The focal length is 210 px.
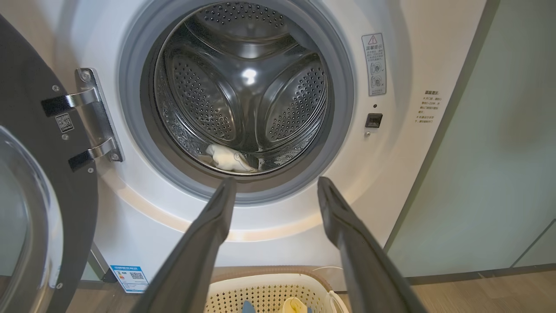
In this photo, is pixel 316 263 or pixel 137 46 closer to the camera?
pixel 137 46

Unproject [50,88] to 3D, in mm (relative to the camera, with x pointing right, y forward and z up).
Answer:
(-249, 220, 70)

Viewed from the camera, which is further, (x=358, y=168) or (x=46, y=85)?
(x=358, y=168)

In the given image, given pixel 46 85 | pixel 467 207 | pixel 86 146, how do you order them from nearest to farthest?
pixel 46 85, pixel 86 146, pixel 467 207

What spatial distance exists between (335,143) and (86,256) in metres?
0.405

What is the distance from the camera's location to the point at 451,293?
56.9 centimetres

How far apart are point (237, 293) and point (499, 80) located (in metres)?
0.599

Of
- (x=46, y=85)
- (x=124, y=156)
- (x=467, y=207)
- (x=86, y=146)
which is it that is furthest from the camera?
(x=467, y=207)

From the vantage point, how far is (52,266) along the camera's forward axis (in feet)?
0.608

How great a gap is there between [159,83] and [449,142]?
44.8 cm

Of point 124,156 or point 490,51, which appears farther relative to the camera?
point 124,156

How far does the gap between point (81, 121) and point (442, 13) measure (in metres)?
0.455

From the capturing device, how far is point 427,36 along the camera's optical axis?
0.242 m

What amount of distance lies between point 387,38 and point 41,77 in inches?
15.46

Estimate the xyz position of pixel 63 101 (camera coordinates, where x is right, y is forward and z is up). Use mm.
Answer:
(-248, 235, 60)

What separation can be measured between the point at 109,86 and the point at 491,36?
49.2 cm

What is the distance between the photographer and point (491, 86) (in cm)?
27.7

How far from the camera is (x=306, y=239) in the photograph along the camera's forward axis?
42.2 centimetres

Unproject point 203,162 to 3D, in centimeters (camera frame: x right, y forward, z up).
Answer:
(-14.2, 41.3, -2.0)

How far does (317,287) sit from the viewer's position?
444 mm

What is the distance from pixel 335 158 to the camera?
0.347 m

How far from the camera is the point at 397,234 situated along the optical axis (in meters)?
0.427

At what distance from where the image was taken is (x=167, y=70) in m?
0.305
